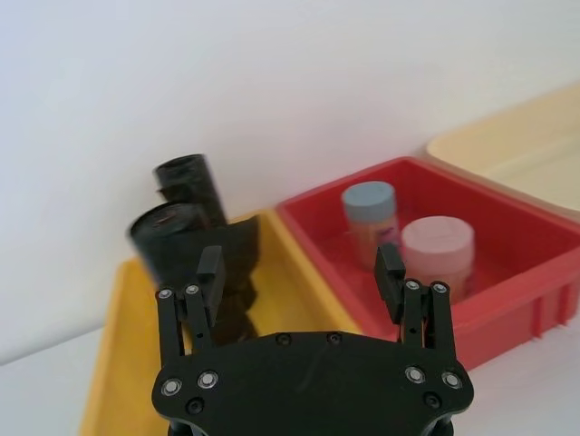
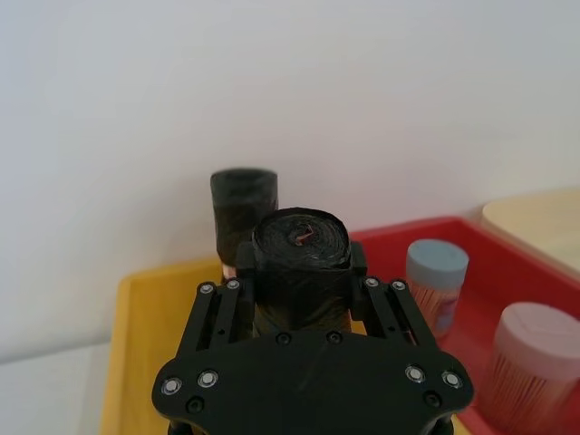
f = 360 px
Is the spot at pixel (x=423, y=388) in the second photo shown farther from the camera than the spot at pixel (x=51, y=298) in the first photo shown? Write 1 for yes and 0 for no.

0

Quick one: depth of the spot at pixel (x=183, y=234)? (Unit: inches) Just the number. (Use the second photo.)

12.8

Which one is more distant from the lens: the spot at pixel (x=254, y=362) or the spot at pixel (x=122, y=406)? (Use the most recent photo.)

spot at pixel (x=122, y=406)

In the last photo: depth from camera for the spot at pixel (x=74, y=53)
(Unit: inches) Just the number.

9.0

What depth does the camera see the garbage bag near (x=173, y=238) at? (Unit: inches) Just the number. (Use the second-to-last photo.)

8.0

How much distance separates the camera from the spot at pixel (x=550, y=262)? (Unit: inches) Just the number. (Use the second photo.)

13.1

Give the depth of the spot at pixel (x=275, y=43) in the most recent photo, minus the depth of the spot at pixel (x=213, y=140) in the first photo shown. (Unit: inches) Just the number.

-3.7

